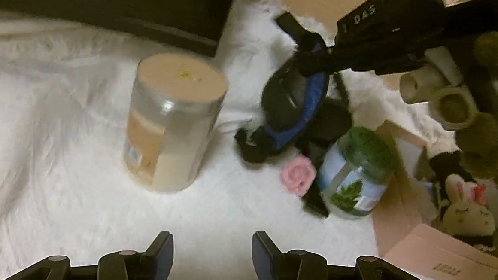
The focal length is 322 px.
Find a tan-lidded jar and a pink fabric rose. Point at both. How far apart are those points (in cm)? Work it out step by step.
Tan-lidded jar: at (172, 131), depth: about 23.6 cm
Pink fabric rose: at (296, 175), depth: about 32.2 cm
Offset across the image: about 12.0 cm
Depth offset = 32.2 - 23.6 = 8.6 cm
Straight-line distance = sqrt(offset across the image^2 + depth offset^2) = sqrt(12.0^2 + 8.6^2) = 14.8 cm
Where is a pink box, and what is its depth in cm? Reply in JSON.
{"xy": [442, 263], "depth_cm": 27.9}
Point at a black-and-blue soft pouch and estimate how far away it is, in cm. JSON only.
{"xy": [296, 105], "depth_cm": 27.9}
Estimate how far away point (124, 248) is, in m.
0.23
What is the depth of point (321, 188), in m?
0.31
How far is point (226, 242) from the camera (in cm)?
26.3
